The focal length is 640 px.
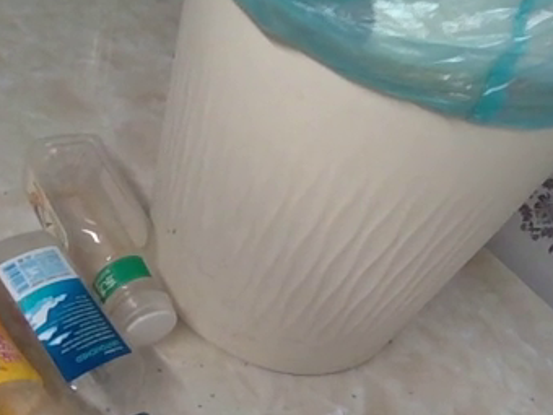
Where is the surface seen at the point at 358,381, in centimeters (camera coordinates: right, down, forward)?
(6.1, 13.0, 46.8)

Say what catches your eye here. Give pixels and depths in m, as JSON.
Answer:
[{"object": "blue-capped bottle", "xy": [65, 324], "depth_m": 0.356}]

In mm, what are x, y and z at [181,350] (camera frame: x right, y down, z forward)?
(-66, 99, 435)

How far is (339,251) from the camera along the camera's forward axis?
353 millimetres

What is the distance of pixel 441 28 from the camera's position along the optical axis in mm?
255

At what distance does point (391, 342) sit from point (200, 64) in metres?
0.28

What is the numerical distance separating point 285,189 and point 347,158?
0.134 feet

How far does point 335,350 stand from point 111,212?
7.22 inches

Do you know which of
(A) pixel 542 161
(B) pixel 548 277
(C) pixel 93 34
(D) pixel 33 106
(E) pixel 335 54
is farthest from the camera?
(C) pixel 93 34

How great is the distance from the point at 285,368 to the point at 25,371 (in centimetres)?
18.0

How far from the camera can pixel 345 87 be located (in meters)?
0.29

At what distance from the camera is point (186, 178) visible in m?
0.39

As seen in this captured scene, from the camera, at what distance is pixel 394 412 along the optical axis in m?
0.46

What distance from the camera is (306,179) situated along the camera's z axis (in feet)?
1.07

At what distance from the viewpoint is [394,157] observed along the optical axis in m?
0.30

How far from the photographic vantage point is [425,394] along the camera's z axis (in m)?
0.48

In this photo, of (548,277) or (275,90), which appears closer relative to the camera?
(275,90)

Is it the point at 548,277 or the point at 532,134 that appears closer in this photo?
the point at 532,134
